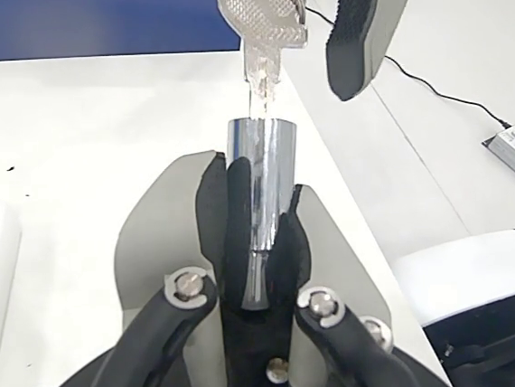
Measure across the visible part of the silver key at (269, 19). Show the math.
True span ≈ 2.4 cm
Endpoints: (227, 21), (306, 19)
Apparent span = √((306 − 227)² + (21 − 19)²) = 79 px
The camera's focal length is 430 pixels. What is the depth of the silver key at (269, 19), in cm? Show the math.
Distance from the camera = focal length × true span ÷ apparent span = 430 × 2.4 ÷ 79 = 13.1 cm
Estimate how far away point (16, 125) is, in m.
0.48
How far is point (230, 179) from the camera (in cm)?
11.9
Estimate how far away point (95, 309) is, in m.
0.37
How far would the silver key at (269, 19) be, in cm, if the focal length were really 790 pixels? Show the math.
Distance from the camera = focal length × true span ÷ apparent span = 790 × 2.4 ÷ 79 = 24.0 cm
